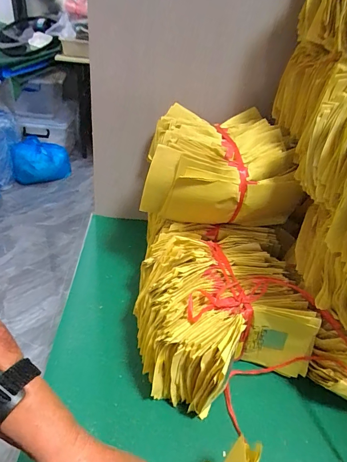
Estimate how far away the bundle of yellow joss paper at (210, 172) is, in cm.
57.2
